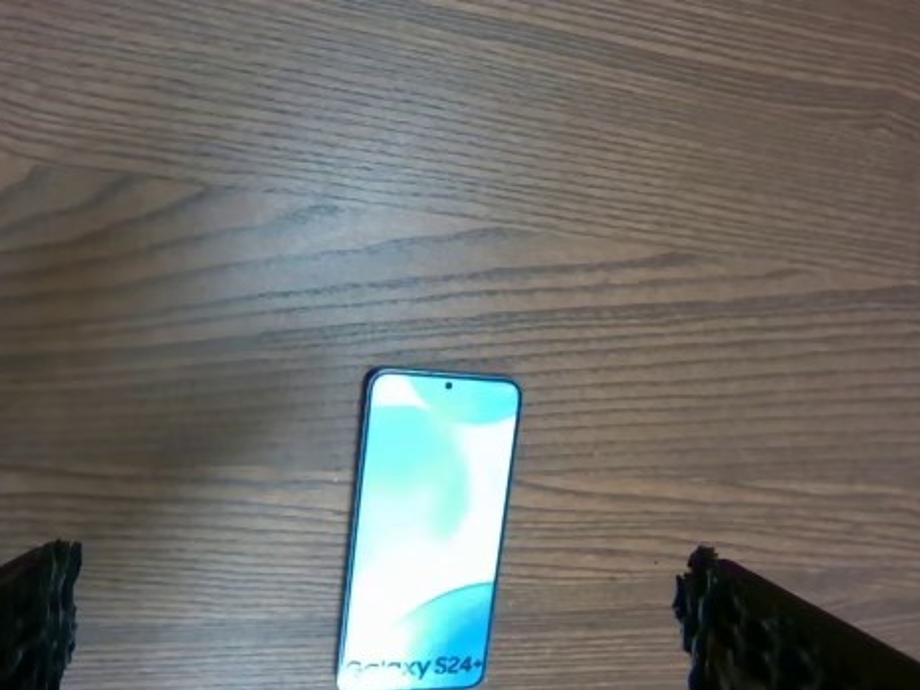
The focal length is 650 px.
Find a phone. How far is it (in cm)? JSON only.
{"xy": [439, 417], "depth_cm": 29.7}
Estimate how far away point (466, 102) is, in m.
0.289
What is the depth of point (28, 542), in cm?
26.7
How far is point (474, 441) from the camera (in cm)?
30.3
